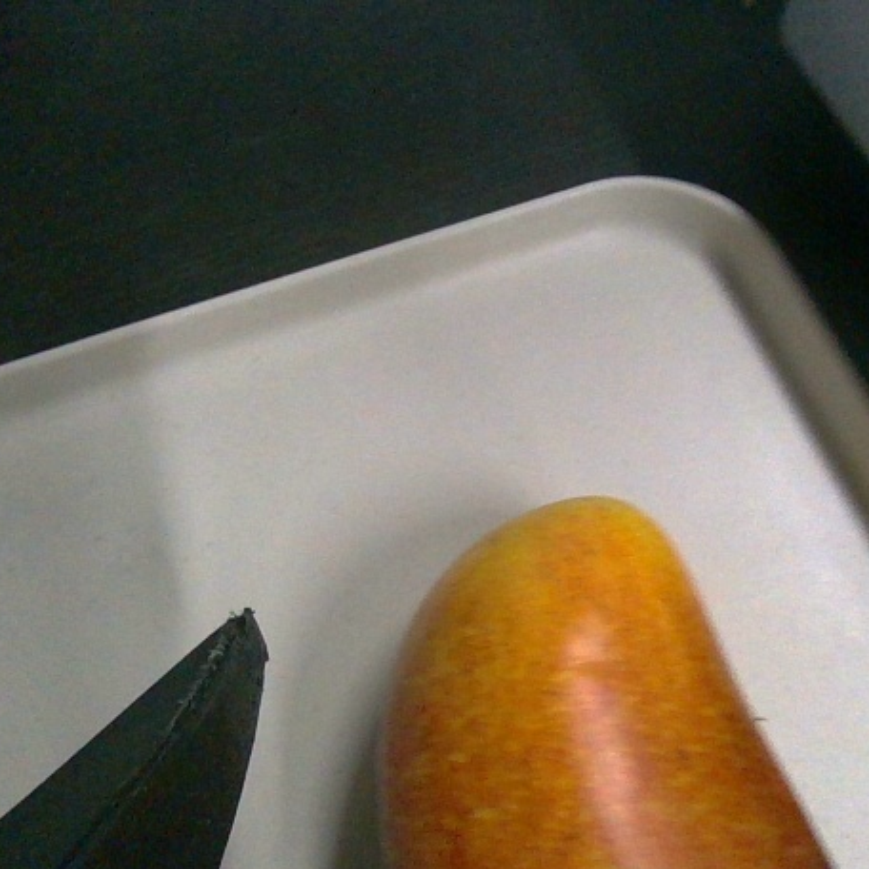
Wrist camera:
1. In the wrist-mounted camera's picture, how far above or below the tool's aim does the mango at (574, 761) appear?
down by 0.9 centimeters
